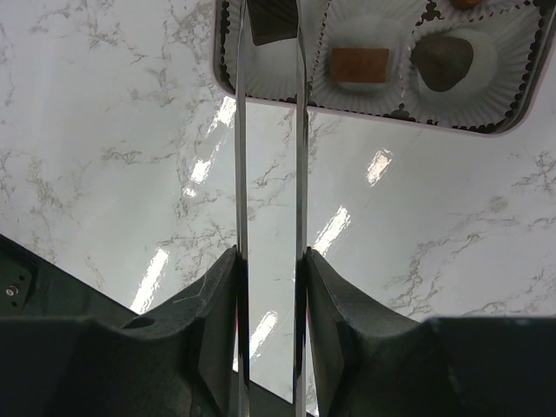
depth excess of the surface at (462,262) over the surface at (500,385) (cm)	24
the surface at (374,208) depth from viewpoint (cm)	27
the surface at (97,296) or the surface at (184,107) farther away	surface at (97,296)
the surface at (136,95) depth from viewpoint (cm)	27
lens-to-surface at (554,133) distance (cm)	23
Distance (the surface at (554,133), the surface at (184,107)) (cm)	27
